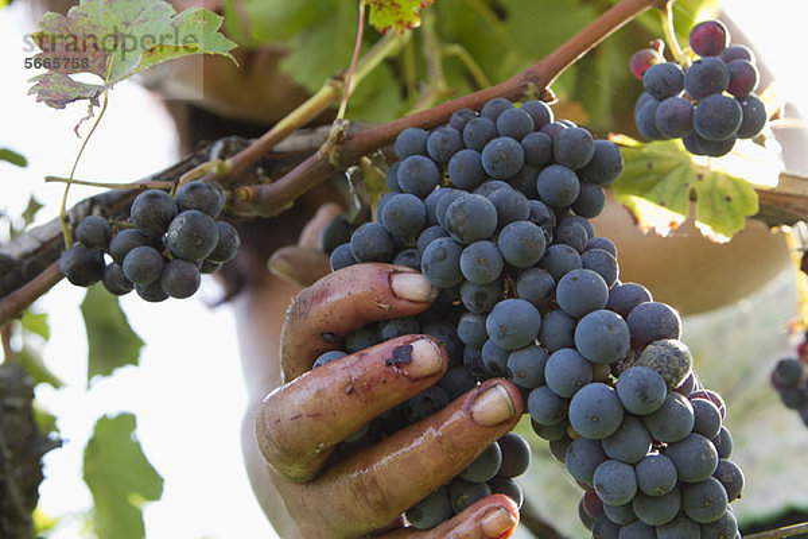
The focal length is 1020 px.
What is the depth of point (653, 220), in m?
0.391
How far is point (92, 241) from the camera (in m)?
0.318
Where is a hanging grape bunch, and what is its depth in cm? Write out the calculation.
Pixel: (546, 325)
Opposite edges: (416, 131), (683, 535)
Size in pixels = sqrt((683 - 416)**2 + (535 - 131)**2) = 484 px
True size ~ 13.4 cm
Distance = focal length * true size / size in pixels = 1020 * 13.4 / 484 = 28.2 cm
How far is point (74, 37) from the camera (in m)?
0.323
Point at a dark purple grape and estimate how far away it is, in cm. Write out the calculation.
Pixel: (191, 235)
Opposite edges: (169, 248), (216, 224)
Size in pixels = sqrt((216 - 169)**2 + (248 - 224)**2) = 53 px
True size ~ 1.6 cm
Distance = focal length * true size / size in pixels = 1020 * 1.6 / 53 = 30.8 cm
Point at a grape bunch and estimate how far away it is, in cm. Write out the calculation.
Pixel: (155, 244)
Opposite edges: (62, 271), (232, 225)
Size in pixels = sqrt((232 - 62)**2 + (271 - 225)**2) = 176 px
True size ~ 5.3 cm
Distance = focal length * true size / size in pixels = 1020 * 5.3 / 176 = 30.7 cm
